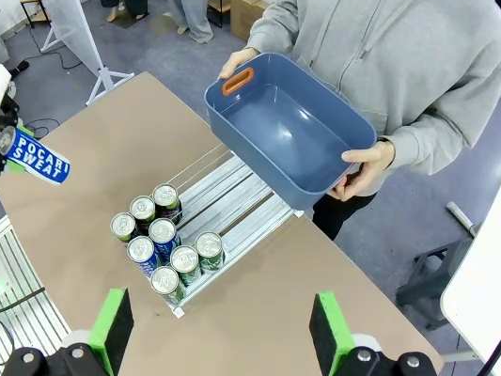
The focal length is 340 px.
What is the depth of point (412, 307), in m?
1.552
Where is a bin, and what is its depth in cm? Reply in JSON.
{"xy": [290, 130], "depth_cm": 65.2}
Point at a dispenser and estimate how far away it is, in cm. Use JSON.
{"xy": [239, 196], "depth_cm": 81.0}
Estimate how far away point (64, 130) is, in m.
0.930
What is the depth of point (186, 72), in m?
2.189
